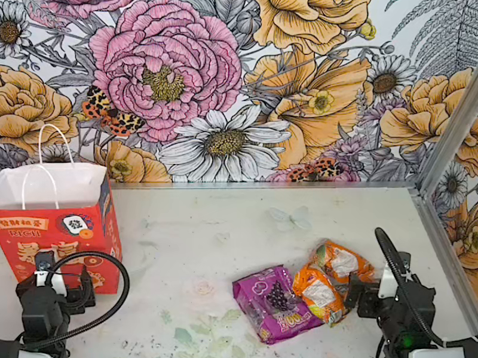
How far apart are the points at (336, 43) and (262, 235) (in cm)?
46.4
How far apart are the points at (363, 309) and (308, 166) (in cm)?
48.9
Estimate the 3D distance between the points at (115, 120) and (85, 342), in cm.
53.3
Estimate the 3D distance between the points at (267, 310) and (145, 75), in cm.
58.5
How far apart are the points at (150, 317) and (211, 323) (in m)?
0.13
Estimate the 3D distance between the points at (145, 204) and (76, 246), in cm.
35.8
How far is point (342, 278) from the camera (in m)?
0.99
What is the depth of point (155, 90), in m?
1.05
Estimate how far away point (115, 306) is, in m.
0.74
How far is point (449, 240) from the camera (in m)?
1.18
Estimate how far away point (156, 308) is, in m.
1.00
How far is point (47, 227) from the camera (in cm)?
84.8
